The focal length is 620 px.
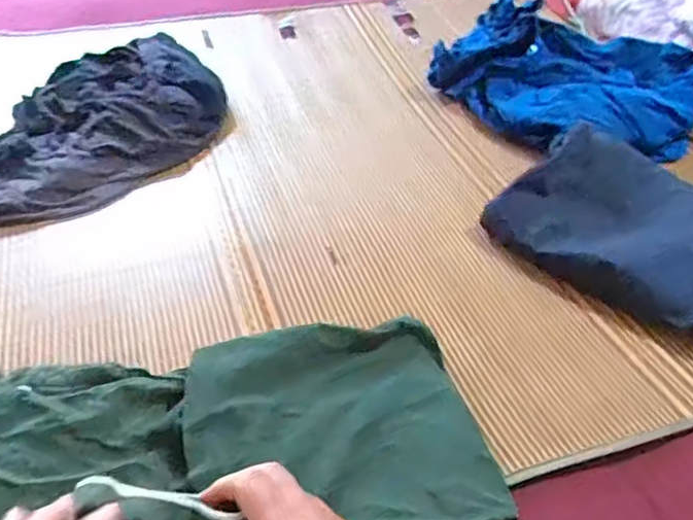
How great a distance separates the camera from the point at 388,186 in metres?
0.823

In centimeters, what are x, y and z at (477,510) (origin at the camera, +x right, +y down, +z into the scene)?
(9.8, 18.7, 45.2)

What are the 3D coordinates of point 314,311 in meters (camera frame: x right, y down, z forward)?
(-0.032, 0.054, 0.644)

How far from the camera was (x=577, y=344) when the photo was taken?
2.068 ft

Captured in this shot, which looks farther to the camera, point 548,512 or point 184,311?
point 184,311

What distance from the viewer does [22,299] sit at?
2.092ft

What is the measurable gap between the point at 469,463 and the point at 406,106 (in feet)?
2.105

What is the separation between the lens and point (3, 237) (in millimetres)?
699

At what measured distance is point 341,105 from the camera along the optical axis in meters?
0.974

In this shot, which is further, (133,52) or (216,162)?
(133,52)

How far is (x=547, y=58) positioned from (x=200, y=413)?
758 mm

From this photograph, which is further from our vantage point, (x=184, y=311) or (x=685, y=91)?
(x=685, y=91)

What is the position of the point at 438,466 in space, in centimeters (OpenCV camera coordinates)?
(7.3, 16.5, 48.4)

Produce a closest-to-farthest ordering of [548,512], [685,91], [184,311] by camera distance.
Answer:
[548,512] < [184,311] < [685,91]

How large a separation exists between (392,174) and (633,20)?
0.541 meters

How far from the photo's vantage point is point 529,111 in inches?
35.75

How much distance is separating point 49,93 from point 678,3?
0.951m

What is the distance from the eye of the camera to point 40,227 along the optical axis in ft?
2.348

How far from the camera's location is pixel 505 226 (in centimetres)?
72.0

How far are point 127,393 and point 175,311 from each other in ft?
0.428

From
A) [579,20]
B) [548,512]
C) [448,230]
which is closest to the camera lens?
[548,512]

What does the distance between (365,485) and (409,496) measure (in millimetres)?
35

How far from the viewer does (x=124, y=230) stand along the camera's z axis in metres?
0.725
